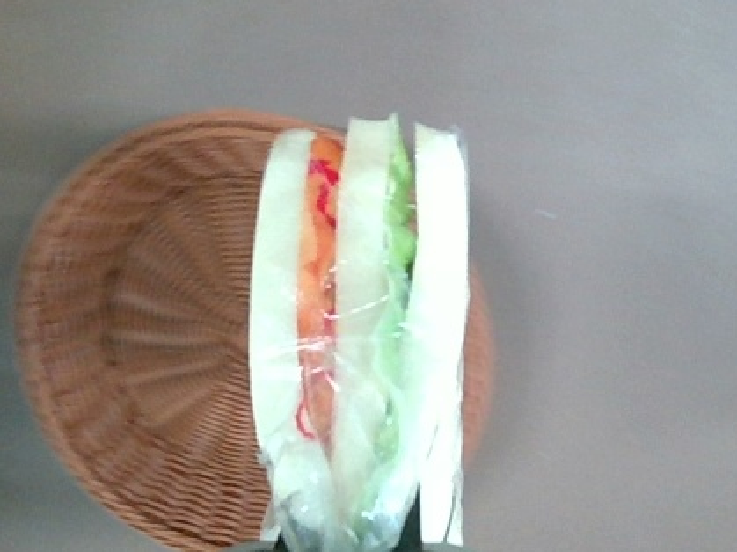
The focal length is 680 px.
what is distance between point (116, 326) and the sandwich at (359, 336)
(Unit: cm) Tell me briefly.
The straight-line distance between point (116, 326) and the sandwich at (359, 336) is 37.8 centimeters.

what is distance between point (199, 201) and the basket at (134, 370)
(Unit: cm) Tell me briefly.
The straight-line distance between point (199, 201) and the basket at (134, 370) is 12.8 centimeters.

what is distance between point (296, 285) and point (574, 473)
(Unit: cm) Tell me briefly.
The straight-line distance between point (296, 285) and point (574, 473) is 39.0 centimeters.

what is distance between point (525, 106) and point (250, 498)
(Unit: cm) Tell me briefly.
The straight-line distance between point (525, 106) and point (250, 498) is 32.0 centimeters.

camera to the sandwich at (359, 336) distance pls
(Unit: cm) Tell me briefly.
The estimated depth of the sandwich at (359, 336) from the camera is 13.2 centimeters.

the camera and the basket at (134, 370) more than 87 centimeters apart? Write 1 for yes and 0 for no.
0

